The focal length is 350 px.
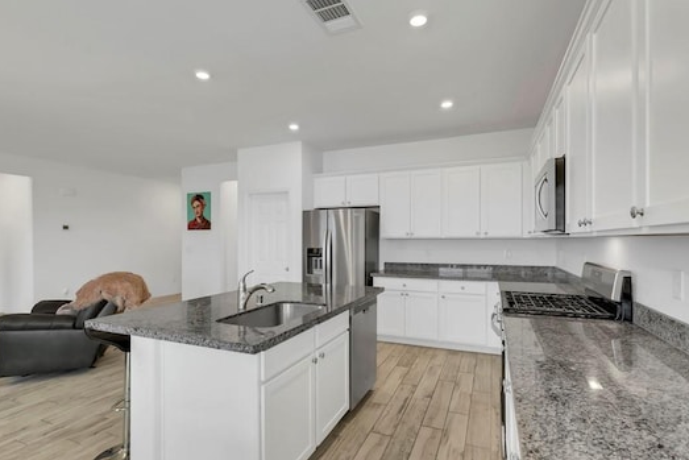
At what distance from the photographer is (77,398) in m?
2.80

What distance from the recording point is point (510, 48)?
101 inches

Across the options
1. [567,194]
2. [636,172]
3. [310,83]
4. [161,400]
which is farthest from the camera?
[310,83]

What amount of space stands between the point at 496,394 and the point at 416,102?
9.19 feet

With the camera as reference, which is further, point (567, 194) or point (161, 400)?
point (567, 194)

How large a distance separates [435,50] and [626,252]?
5.91ft

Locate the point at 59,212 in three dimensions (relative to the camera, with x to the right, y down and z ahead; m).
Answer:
(-4.99, -0.30, 5.89)

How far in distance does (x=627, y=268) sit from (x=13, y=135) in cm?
651

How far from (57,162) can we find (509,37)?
7011 millimetres

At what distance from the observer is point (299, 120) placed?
4.02 metres

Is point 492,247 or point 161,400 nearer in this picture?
point 161,400

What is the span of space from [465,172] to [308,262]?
2.35m

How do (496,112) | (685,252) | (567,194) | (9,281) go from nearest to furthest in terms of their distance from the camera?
(685,252)
(567,194)
(496,112)
(9,281)

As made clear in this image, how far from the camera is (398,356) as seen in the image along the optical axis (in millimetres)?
3931

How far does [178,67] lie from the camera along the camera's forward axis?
275cm

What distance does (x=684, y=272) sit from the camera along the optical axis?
1389 millimetres

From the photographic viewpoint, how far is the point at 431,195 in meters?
4.46

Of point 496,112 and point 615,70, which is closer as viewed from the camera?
point 615,70

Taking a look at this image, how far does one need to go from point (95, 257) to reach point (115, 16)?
229 inches

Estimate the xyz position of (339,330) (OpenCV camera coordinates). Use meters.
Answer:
(-0.04, 0.67, 2.28)

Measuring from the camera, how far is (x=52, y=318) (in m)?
3.19

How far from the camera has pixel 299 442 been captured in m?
1.83

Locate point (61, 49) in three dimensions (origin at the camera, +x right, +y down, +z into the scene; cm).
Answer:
(-204, -129, 244)
